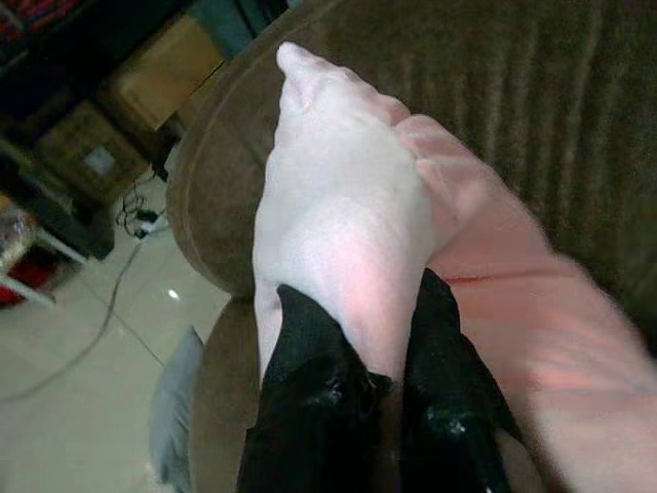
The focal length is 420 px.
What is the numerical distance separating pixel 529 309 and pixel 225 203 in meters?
0.49

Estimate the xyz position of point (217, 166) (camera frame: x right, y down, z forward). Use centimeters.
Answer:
(-14.6, -9.9, 54.2)

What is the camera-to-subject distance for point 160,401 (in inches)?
26.86

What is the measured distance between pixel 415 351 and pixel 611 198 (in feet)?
1.21

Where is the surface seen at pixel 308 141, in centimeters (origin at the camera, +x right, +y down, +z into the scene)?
(-0.7, -3.3, 13.7)

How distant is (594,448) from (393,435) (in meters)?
0.04

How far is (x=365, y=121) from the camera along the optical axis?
13.1 centimetres

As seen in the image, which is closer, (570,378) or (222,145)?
(570,378)

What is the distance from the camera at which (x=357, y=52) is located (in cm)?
46.2

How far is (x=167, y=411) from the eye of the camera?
2.159ft

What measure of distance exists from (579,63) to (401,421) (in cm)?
37.0

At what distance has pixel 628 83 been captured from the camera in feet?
1.02

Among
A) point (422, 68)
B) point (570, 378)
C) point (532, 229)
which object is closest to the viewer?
point (570, 378)

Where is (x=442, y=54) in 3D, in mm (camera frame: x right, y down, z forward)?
(111, -184, 407)

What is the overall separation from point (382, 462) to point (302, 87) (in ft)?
0.48

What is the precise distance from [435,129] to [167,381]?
0.70 metres

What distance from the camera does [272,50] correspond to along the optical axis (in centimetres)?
51.0

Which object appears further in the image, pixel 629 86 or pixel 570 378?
pixel 629 86

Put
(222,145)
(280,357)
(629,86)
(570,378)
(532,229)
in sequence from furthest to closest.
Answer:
(222,145) → (629,86) → (532,229) → (570,378) → (280,357)

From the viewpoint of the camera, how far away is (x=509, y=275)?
0.404 ft

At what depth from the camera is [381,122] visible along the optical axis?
0.430 feet

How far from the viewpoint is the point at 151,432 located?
2.116ft

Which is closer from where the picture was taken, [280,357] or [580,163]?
[280,357]
